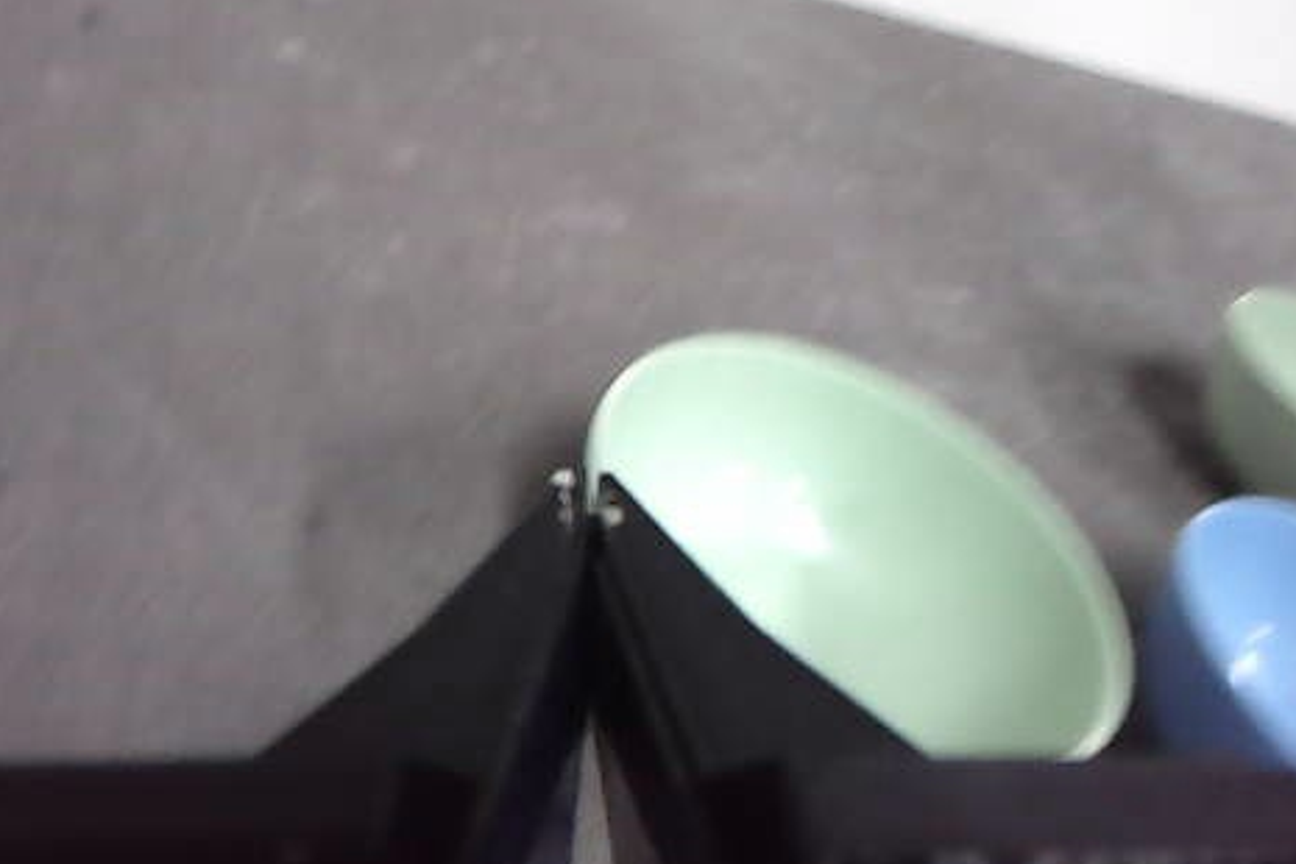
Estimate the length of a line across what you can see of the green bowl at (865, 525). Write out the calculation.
Actual size ~ 13.7 cm
Opposite edges: (641, 359), (1118, 717)
Size in pixels = sqrt((1118 - 641)**2 + (717 - 359)**2) = 596 px
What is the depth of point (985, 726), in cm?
30.2
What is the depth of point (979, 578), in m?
0.341
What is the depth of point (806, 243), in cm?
56.4
